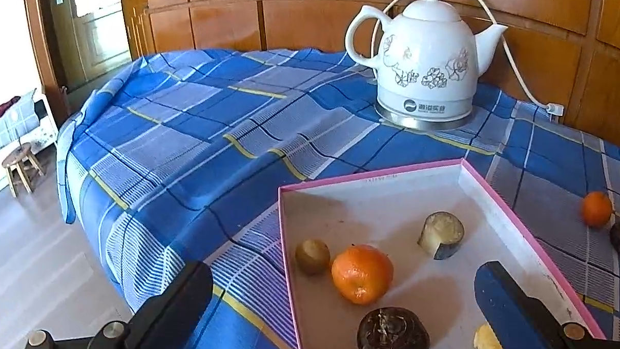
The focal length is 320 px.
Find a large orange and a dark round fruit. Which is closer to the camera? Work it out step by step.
Large orange: pixel (360, 271), depth ≈ 19.5 cm
Dark round fruit: pixel (392, 338), depth ≈ 16.5 cm
Comparison: 16.5 < 19.5
Answer: dark round fruit
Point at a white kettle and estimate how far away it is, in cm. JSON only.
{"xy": [429, 63], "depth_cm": 37.8}
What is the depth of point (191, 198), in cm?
31.1
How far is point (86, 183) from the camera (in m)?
0.352
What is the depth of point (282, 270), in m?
0.234
